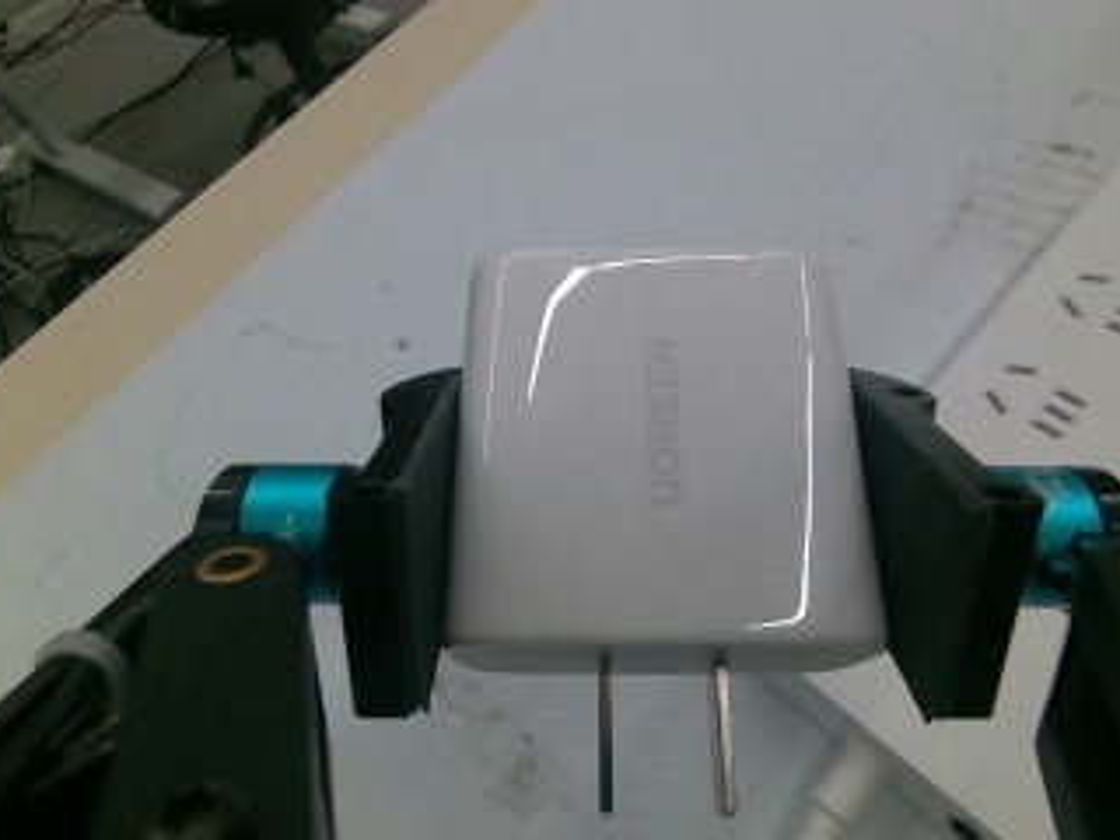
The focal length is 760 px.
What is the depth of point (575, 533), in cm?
9.0
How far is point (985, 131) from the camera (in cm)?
30.2
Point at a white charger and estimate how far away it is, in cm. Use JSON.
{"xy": [666, 547], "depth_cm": 8.9}
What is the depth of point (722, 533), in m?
0.089
